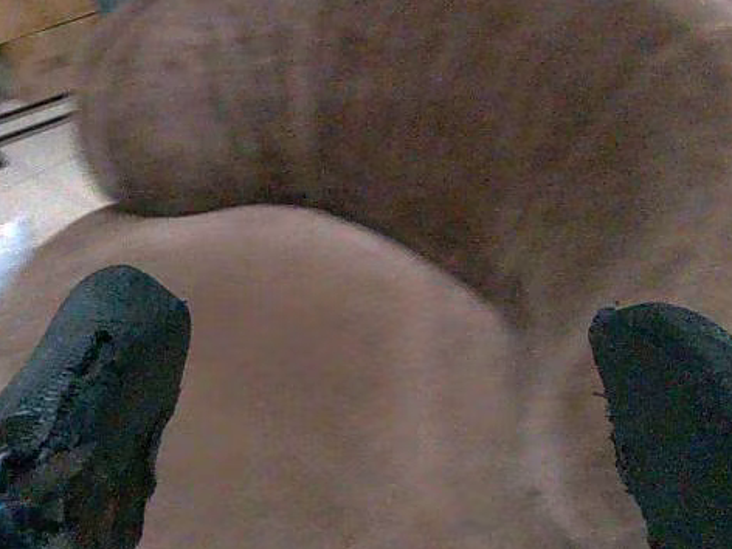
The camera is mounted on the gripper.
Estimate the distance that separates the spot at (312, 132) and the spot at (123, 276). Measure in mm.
763 mm.

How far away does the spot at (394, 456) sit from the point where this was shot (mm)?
570 mm.

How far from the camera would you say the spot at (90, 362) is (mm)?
70 mm.

